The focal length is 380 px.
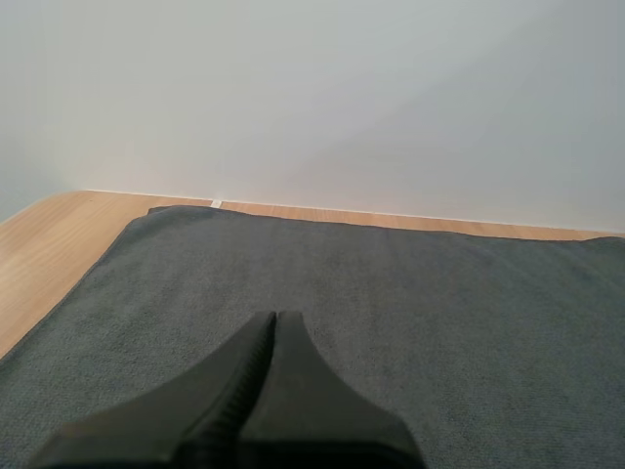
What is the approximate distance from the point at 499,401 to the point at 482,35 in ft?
1.11

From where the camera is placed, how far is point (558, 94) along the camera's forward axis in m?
0.40

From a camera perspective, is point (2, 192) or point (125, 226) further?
point (2, 192)

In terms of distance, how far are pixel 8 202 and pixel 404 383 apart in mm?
562

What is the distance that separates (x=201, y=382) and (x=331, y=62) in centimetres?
38.9

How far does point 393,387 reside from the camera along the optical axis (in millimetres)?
263

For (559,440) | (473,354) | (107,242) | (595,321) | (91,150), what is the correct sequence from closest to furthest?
(559,440) → (473,354) → (595,321) → (107,242) → (91,150)

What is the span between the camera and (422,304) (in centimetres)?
34.1

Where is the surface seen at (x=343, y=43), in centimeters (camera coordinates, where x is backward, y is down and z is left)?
(-38.7, -19.5, -2.4)

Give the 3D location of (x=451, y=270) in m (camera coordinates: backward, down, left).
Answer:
(-0.388, 0.037, -0.135)

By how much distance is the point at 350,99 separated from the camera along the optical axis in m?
0.42

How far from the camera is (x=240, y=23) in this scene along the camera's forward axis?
1.255 feet

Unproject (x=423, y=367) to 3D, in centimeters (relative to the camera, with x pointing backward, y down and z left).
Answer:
(-27.9, 9.9, -7.6)

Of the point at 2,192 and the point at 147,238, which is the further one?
the point at 2,192

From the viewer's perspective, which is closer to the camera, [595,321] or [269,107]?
[595,321]

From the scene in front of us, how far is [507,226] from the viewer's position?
1.594 ft

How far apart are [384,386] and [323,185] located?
0.27 m

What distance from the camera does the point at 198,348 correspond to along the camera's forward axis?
28.2cm

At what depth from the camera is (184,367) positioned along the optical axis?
0.27 m

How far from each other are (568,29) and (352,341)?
368 mm

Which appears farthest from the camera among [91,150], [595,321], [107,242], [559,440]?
[91,150]

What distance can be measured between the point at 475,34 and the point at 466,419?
1.155 feet

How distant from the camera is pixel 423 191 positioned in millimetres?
473
